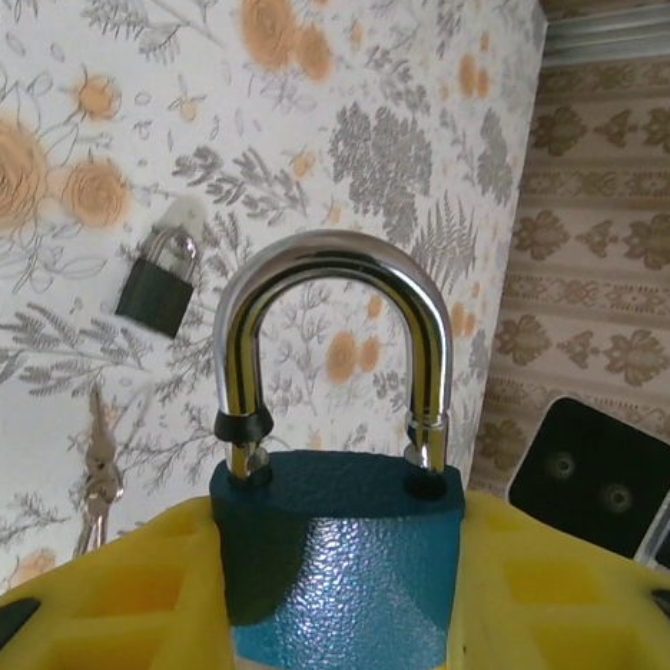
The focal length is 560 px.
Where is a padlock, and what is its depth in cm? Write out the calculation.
Position in the image: (340, 541)
Endpoints: (228, 450), (445, 450)
Apparent span = 445 - 228 = 217 px
Physical span: about 3.1 cm
Distance = focal length * physical span / apparent span = 560 * 3.1 / 217 = 8.0 cm
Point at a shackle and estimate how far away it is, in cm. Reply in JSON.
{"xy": [311, 255], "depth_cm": 6.9}
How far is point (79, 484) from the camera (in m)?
0.246
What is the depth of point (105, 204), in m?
0.237
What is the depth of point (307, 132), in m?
0.341
